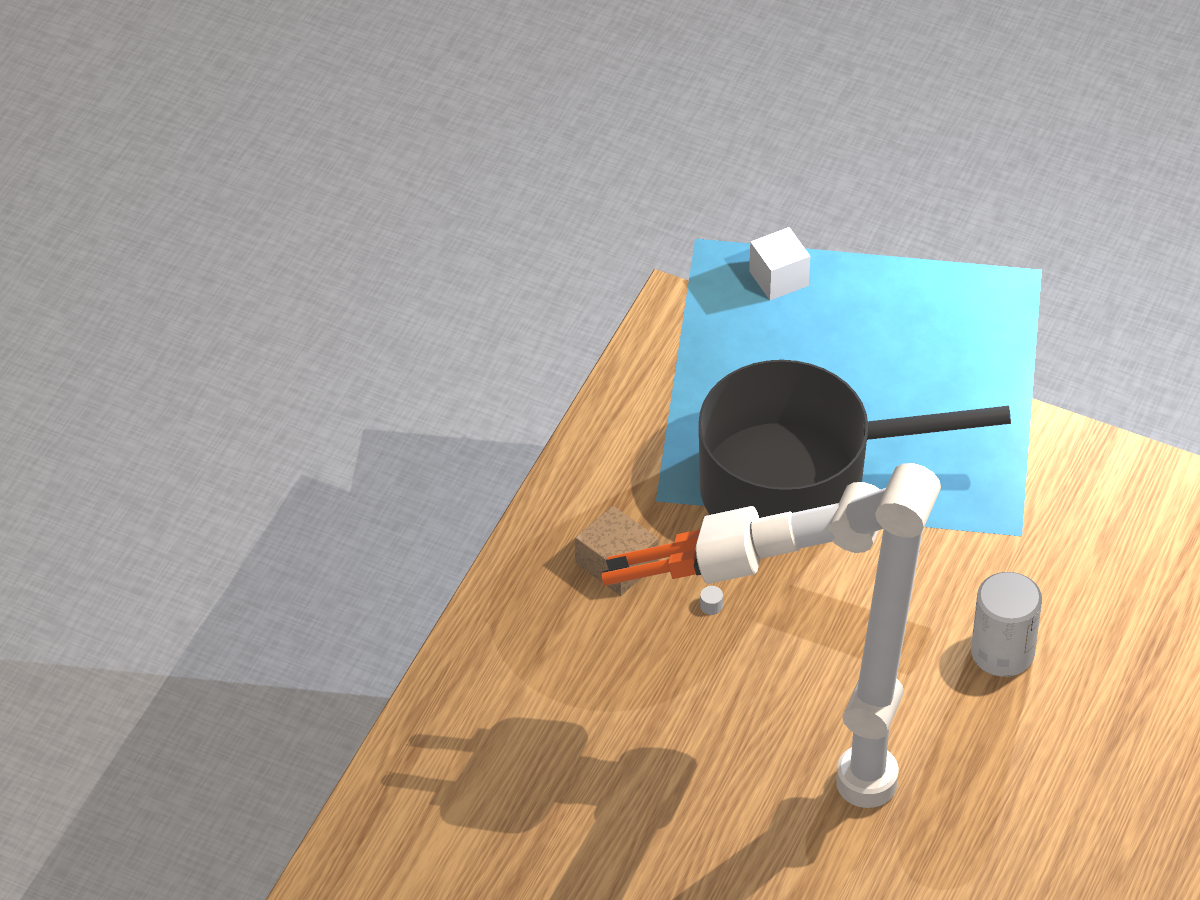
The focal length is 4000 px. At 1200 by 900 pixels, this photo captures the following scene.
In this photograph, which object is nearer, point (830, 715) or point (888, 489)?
point (888, 489)

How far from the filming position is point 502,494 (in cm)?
577.9

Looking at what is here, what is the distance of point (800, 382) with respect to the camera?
15.743 feet

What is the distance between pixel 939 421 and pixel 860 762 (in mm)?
462

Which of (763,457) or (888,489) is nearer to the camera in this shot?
(888,489)

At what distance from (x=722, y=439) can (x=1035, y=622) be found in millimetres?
492

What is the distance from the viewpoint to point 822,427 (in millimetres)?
4840

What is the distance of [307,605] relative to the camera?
565.2 cm

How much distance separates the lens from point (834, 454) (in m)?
4.827

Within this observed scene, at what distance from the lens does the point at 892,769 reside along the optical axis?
4.495 m

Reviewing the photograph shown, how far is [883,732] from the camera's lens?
438.7cm

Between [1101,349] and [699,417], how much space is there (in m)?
1.388

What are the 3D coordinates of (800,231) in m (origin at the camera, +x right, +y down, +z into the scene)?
(0.306, -0.334, 6.106)

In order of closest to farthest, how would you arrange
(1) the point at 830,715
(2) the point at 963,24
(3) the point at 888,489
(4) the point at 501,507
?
1. (3) the point at 888,489
2. (1) the point at 830,715
3. (4) the point at 501,507
4. (2) the point at 963,24

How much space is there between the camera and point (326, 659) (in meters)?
5.591

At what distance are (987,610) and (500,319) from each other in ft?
5.281

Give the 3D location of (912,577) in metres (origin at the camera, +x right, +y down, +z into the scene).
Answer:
(0.328, 0.134, 4.203)
